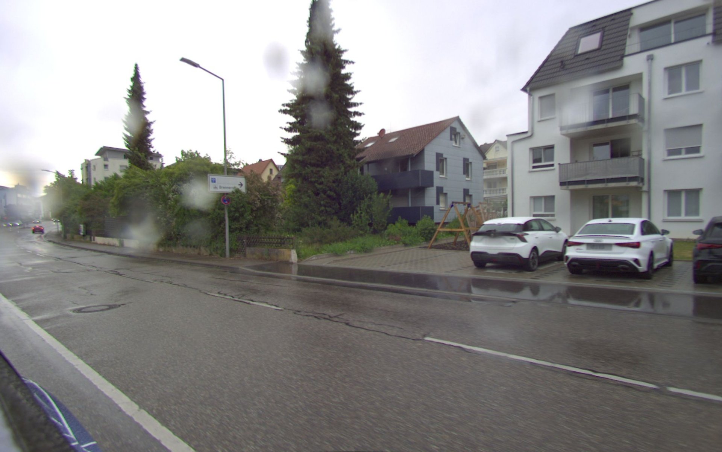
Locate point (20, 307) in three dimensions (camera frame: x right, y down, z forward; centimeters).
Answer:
(-685, 164, 767)

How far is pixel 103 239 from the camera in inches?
1334

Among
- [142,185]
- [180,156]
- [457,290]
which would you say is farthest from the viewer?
[180,156]

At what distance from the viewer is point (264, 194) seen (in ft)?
62.4

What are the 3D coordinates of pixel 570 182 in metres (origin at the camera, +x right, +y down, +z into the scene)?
(11.01, -2.10, 19.23)

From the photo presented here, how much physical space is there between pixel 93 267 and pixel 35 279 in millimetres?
4062

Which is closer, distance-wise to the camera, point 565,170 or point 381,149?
point 565,170

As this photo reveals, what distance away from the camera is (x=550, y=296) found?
31.5 ft

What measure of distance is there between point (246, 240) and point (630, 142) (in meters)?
20.1

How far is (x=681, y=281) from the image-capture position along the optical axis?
8098 mm

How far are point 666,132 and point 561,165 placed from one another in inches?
183

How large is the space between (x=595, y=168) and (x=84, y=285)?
70.4ft

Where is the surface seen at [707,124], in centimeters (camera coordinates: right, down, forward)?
(1553, -430, 1656)

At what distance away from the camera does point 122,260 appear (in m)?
20.1

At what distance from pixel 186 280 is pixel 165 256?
11097mm

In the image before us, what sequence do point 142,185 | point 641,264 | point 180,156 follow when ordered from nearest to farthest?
1. point 641,264
2. point 142,185
3. point 180,156

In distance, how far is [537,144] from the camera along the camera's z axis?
71.5 ft

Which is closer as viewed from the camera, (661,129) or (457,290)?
(457,290)

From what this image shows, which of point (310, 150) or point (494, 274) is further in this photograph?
point (310, 150)

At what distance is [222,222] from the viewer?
18468 millimetres

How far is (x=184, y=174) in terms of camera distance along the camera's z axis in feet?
82.5

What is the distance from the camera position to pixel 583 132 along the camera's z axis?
19.2m

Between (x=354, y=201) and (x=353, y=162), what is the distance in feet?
7.55
